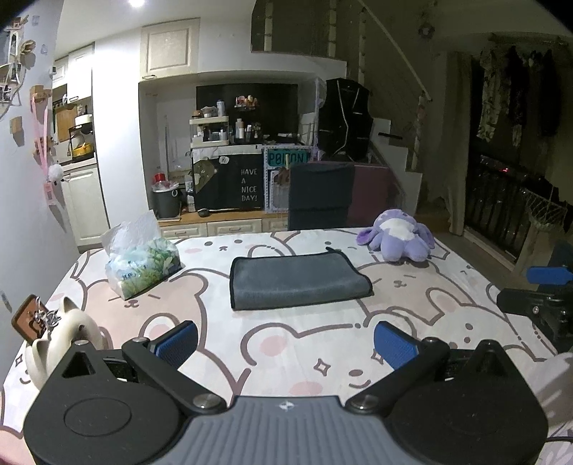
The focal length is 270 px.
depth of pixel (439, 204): 2980 millimeters
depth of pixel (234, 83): 2052 millimeters
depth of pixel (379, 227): 782 millimeters
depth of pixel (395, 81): 1906 millimeters
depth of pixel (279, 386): 375 millimeters
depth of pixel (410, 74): 1883 millimeters
